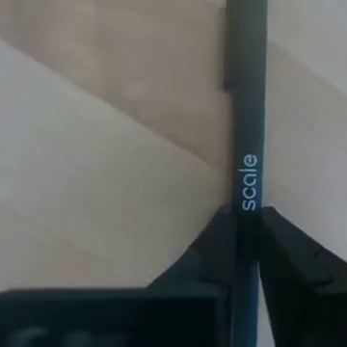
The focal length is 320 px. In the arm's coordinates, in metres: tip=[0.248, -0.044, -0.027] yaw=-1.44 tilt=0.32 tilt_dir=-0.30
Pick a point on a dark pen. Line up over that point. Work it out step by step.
Dark pen: at (247, 114)
Spot straight below the gripper: (243, 226)
Error right in the picture ≈ -0.003 m
Error up in the picture ≈ 0.036 m
Picture right, in the arm's axes = (cos(yaw), sin(yaw)) = (cos(-1.44), sin(-1.44)) = (0.130, -0.991)
Picture up, in the arm's axes = (-sin(yaw), cos(yaw)) = (0.991, 0.130)
Move = error right × picture right + error up × picture up = -0.003 × (0.130, -0.991) + 0.036 × (0.991, 0.130) = (0.035, 0.008) m
Target = tip + move = (0.248, -0.044) + (0.035, 0.008) = (0.283, -0.036) m
Distance to move = √(0.035² + 0.008²) = 0.036 m
Lined up to begin with (within 0.02 m)? 0.036 ≥ 0.02, so no
